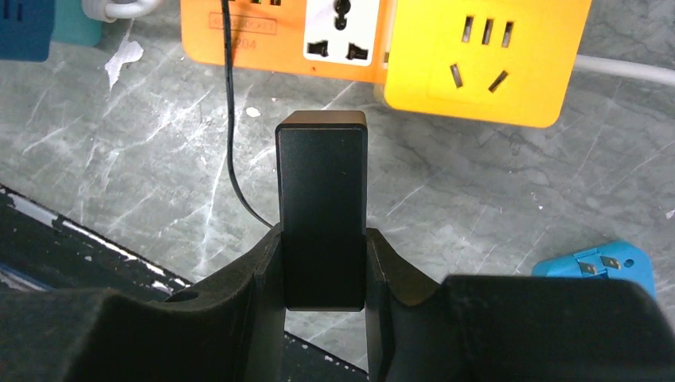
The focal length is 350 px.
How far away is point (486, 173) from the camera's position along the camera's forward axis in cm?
21.4

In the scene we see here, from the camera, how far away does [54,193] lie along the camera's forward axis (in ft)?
0.776

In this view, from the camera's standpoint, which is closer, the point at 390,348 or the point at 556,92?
the point at 390,348

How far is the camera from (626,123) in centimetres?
20.0

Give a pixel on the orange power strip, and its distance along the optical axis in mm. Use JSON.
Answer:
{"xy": [278, 36], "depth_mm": 167}

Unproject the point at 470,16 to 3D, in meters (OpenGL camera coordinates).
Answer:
(0.039, 0.054, -0.106)

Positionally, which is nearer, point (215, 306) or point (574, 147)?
point (215, 306)

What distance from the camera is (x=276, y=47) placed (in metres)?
0.169

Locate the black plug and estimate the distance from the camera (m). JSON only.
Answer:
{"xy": [321, 207], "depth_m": 0.122}

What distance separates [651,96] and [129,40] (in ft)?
0.997

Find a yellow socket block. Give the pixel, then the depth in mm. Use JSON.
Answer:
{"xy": [485, 64], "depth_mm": 110}

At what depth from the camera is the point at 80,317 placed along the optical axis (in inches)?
1.29

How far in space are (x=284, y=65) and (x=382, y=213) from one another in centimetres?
10.9

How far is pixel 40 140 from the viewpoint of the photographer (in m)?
0.225

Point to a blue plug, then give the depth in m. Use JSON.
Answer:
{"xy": [604, 267], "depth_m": 0.211}

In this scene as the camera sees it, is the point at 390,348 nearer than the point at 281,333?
Yes

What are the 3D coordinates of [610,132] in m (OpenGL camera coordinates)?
(0.158, 0.034, -0.202)

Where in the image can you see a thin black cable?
(229, 119)

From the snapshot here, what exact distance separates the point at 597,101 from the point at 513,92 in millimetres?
126

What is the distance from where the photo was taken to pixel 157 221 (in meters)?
0.238

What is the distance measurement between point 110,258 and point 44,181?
6.7 centimetres

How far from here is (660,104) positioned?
0.640ft
